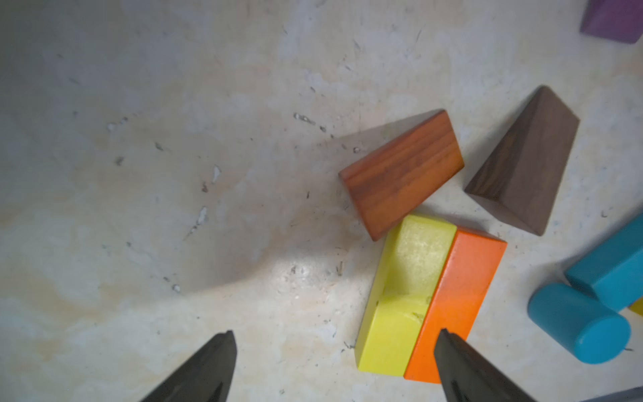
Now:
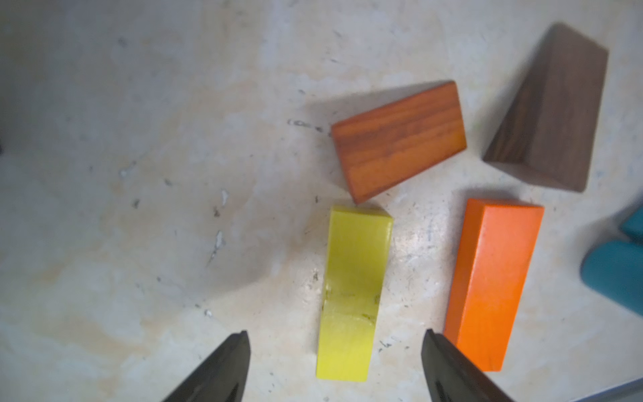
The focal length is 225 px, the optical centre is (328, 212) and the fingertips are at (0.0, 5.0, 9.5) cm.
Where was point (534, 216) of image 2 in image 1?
[498, 249]
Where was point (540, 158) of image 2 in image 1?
[512, 199]
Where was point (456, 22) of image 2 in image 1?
[462, 62]
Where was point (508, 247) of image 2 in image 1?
[472, 273]
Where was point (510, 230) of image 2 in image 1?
[476, 258]
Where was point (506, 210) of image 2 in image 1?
[476, 239]
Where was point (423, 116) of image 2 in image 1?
[423, 148]
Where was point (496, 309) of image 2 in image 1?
[452, 326]
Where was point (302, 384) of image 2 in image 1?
[261, 374]
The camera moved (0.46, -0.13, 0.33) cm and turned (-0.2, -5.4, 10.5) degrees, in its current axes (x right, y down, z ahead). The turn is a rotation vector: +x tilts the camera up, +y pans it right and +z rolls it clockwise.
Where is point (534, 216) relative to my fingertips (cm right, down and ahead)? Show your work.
In image 1: (498, 249)
Lens distortion: small
With the camera's turn undone = (498, 249) rotated by (0.2, 5.4, -10.5) degrees = (538, 215)
Shift in x = 538 − 534 = 4 px, too small to triangulate
Depth by eye ≈ 10.0 cm
Right of the camera = (x − centre x) × depth / focal length = (534 − 328) × 10.0 / 225 = 9.2 cm
Down from the camera = (y − centre y) × depth / focal length = (216 − 212) × 10.0 / 225 = 0.2 cm
From the fingertips = (right, down, depth) − fingertips = (9.2, 0.2, 10.0) − (0.0, 5.0, 9.5) = (9.2, -4.8, 0.5) cm
Between the fingers? no
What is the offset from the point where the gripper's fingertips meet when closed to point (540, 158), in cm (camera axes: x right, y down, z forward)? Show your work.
In image 1: (512, 199)
Lens distortion: small
With the camera's turn undone = (512, 199) rotated by (0.2, 5.4, -10.5) degrees = (544, 159)
Shift in x = 544 − 540 = 4 px, too small to triangulate
Depth by eye ≈ 8.8 cm
Right of the camera = (x − centre x) × depth / focal length = (540 − 328) × 8.8 / 225 = 8.3 cm
Down from the camera = (y − centre y) × depth / focal length = (158 − 212) × 8.8 / 225 = -2.1 cm
From the fingertips = (right, down, depth) − fingertips = (8.3, -2.1, 8.8) − (0.0, 5.0, 9.5) = (8.3, -7.1, -0.7) cm
Between the fingers? no
